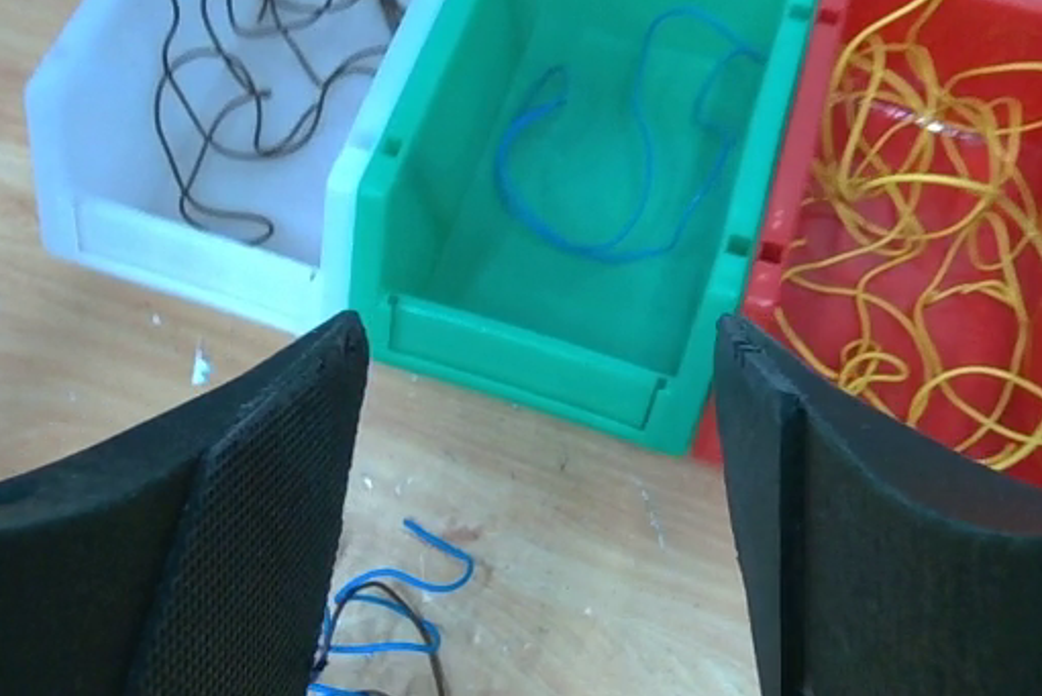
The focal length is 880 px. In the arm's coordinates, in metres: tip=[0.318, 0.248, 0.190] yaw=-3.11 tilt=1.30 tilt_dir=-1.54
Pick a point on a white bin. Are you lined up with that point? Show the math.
White bin: pixel (113, 227)
Where the gripper would land, going straight down: (568, 489)
Offset right in the image ≈ -0.159 m
Offset up in the image ≈ 0.082 m
Image right, in the arm's axes = (cos(yaw), sin(yaw)) = (cos(-3.11), sin(-3.11)) = (-1.000, -0.032)
Image up, in the arm's axes = (-sin(yaw), cos(yaw)) = (0.032, -1.000)
Move = offset right * image right + offset up * image up = -0.159 * (-1.000, -0.032) + 0.082 * (0.032, -1.000) = (0.162, -0.077) m
New position = tip + move = (0.318, 0.248) + (0.162, -0.077) = (0.480, 0.171) m
Length of the move = sqrt(0.162^2 + (-0.077)^2) = 0.179 m
Lined up (within 0.02 m)? 0.179 >= 0.02, so no
